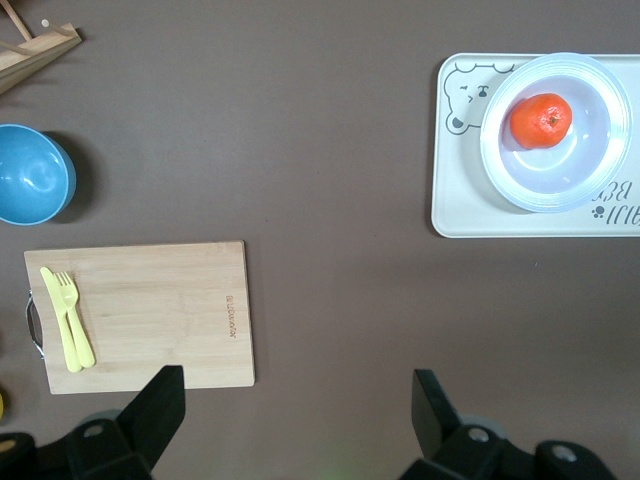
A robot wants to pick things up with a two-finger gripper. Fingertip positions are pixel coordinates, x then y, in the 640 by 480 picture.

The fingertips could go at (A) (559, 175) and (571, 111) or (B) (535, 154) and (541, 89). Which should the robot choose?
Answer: B

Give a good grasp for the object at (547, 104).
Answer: [[533, 90], [540, 154]]

